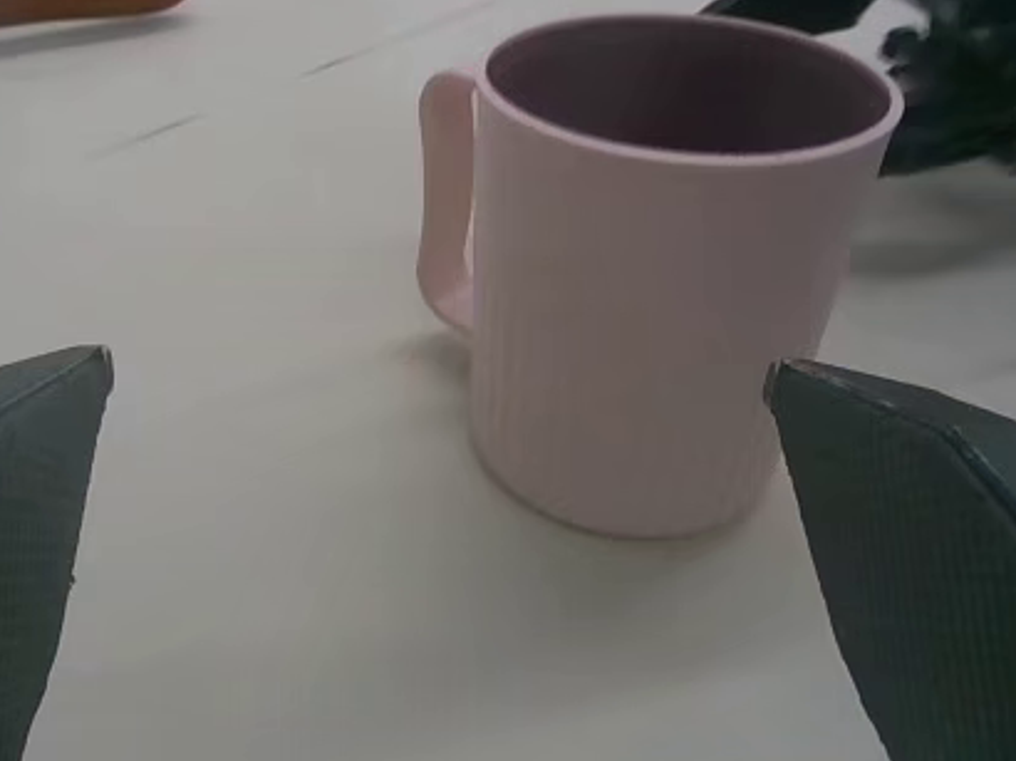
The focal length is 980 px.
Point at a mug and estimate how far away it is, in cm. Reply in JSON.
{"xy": [672, 301], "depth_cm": 18.1}
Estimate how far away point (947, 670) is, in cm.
7.2
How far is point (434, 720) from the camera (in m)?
0.18
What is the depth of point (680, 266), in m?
0.18
